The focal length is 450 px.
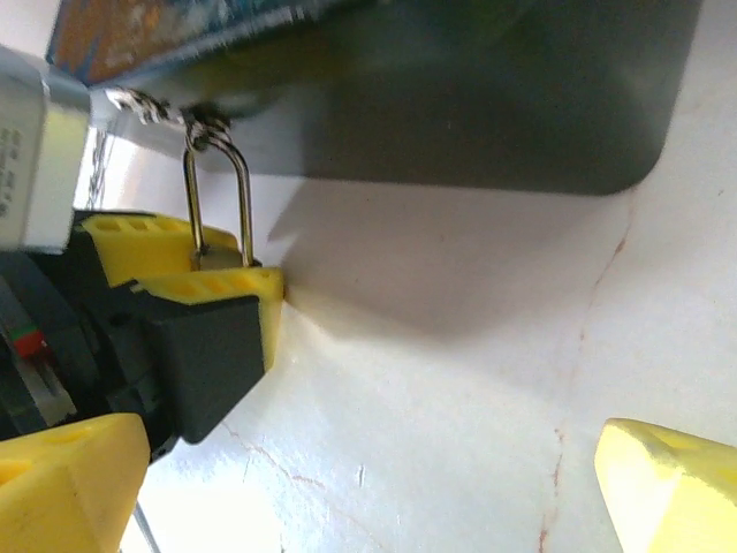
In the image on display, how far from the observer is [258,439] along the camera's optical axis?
18.7 cm

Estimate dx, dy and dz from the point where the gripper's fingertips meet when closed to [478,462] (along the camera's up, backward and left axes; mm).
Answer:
(-17, -28, -29)

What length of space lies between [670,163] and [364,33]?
0.261 ft

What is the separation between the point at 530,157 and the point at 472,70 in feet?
0.119

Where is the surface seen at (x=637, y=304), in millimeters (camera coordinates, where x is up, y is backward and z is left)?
(-6, -103, -62)

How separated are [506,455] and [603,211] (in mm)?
67

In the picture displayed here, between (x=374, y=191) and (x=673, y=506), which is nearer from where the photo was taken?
(x=673, y=506)

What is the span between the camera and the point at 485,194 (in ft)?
0.445

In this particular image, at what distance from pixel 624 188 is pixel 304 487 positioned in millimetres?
141

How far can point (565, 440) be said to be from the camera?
10.8 centimetres

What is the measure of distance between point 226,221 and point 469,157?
0.527ft

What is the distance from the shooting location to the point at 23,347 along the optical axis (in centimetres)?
11.5

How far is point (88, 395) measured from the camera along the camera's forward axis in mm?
127

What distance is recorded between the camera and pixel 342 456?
155 millimetres

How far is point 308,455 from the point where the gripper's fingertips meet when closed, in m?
0.082

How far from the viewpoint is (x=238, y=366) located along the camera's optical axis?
0.156m

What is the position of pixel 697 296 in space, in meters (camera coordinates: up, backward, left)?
(-0.004, -0.096, -0.071)

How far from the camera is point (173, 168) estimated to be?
0.301 meters

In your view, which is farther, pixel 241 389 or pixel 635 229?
pixel 241 389

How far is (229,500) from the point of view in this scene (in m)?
0.193

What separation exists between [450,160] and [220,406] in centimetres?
11.2

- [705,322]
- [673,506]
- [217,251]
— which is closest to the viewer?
[673,506]

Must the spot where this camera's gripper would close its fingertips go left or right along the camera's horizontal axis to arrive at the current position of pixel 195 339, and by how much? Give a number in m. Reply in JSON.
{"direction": "left", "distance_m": 0.053}

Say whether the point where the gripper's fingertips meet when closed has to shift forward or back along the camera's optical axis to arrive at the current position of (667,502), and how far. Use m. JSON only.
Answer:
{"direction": "back", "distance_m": 0.020}

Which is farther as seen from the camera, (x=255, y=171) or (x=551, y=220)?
(x=255, y=171)

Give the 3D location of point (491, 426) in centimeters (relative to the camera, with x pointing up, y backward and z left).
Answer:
(-4.0, -12.1, -3.4)

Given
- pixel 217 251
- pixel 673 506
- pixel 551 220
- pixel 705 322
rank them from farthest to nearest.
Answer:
pixel 217 251 > pixel 551 220 > pixel 705 322 > pixel 673 506
